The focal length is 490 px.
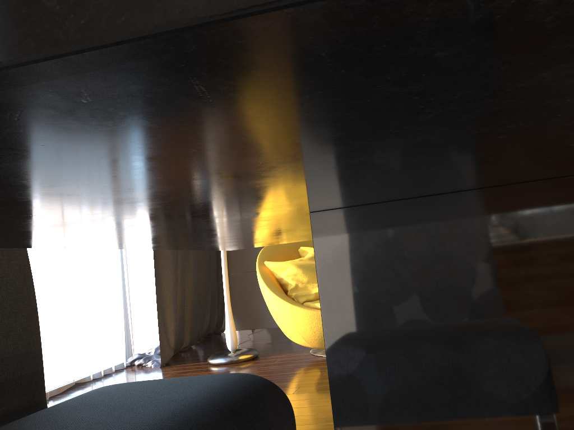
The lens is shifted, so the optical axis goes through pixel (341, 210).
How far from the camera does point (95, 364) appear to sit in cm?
380

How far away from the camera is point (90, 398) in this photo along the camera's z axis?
79 centimetres

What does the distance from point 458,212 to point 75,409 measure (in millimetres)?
622

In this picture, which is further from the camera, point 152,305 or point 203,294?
point 203,294

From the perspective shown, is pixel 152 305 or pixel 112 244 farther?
pixel 152 305

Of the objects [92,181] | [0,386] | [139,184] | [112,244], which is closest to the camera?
[92,181]

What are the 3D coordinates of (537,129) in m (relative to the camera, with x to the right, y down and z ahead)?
(0.12, -0.05, 0.30)

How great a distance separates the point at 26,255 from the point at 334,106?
95 centimetres

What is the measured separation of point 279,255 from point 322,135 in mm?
3862

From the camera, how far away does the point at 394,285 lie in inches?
22.4

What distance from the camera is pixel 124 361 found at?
13.6 ft

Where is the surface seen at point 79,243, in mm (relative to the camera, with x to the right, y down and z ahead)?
(-334, 42, 631)

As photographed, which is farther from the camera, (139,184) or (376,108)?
(139,184)

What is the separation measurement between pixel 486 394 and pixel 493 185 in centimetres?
23

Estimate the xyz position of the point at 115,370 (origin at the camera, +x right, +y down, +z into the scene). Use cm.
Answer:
(-189, 134, 411)

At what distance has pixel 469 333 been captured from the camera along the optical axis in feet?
1.80

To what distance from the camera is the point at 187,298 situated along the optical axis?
4959 mm

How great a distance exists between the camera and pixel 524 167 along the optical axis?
0.44 metres

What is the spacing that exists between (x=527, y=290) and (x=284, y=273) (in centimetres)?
324

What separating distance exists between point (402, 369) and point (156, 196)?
341 millimetres

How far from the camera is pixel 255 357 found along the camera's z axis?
389 centimetres

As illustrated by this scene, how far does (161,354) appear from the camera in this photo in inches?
159

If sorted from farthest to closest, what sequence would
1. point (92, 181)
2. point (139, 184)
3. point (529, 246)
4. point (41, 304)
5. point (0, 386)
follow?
point (41, 304), point (0, 386), point (529, 246), point (139, 184), point (92, 181)
